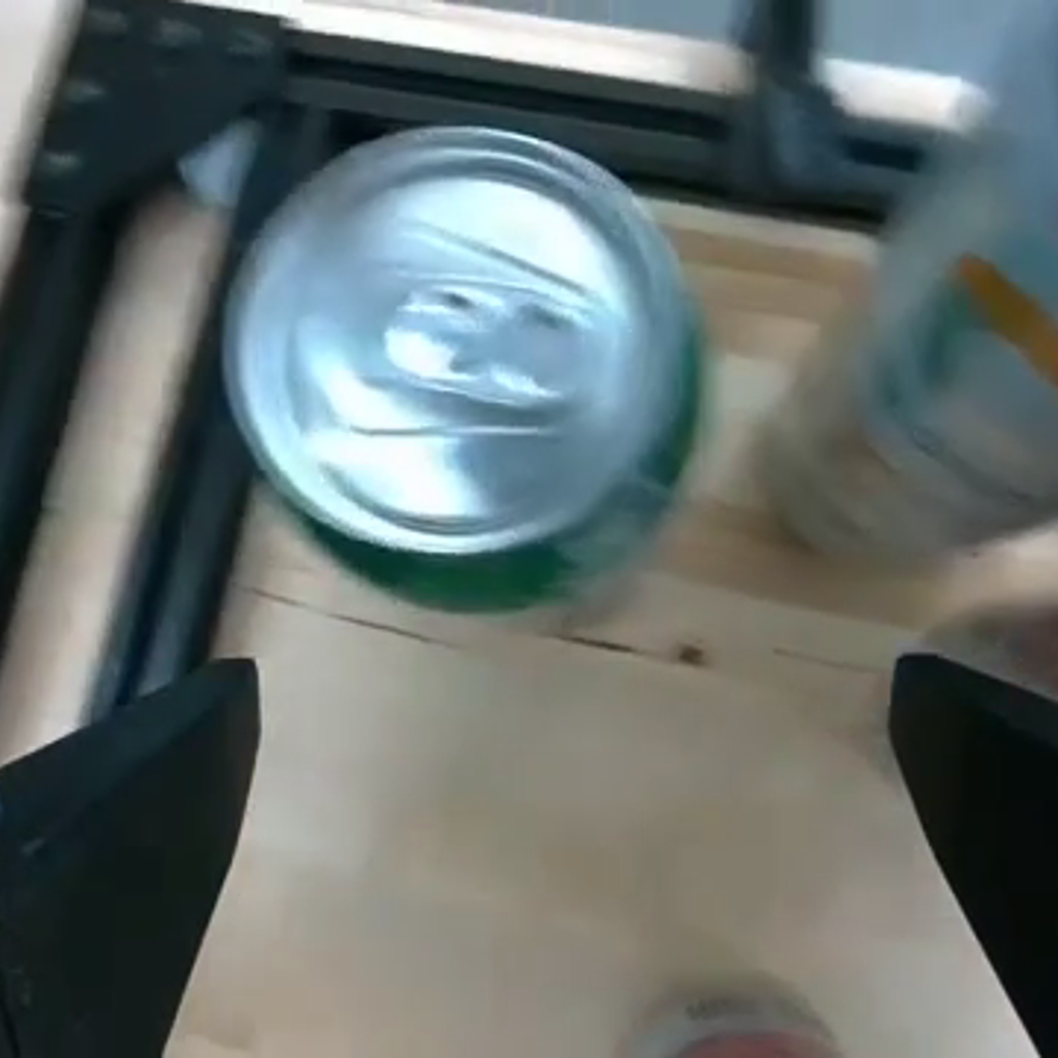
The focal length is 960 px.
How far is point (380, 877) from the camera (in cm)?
23.5
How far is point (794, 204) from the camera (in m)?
0.230
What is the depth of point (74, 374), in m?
0.254
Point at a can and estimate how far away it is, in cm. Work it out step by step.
Position in the image: (462, 368)
Edge pixels: (464, 127), (464, 609)
Size in the image = 609 - 127 = 482 px
Physical size: about 6.8 cm
Depth = focal length * physical size / size in the image = 960 * 6.8 / 482 = 13.5 cm
